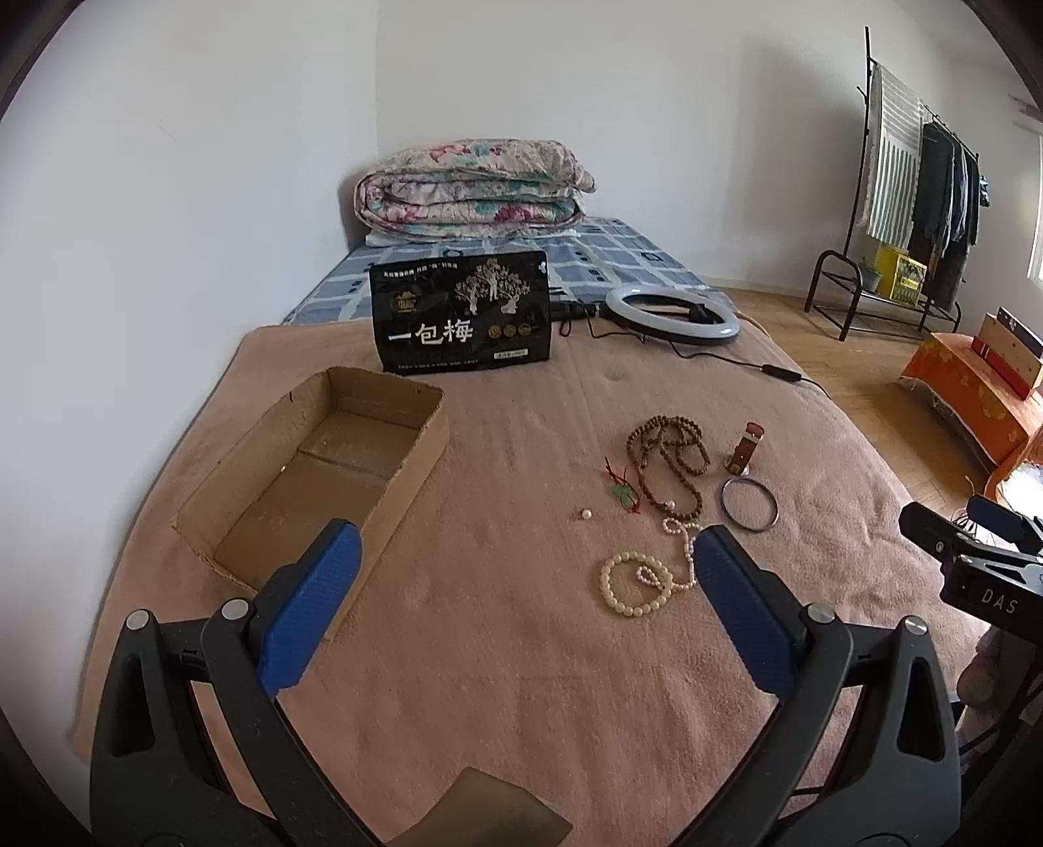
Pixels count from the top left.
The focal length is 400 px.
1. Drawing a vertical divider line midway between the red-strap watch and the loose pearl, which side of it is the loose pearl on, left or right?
Left.
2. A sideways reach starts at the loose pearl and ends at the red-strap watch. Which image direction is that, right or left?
Right.
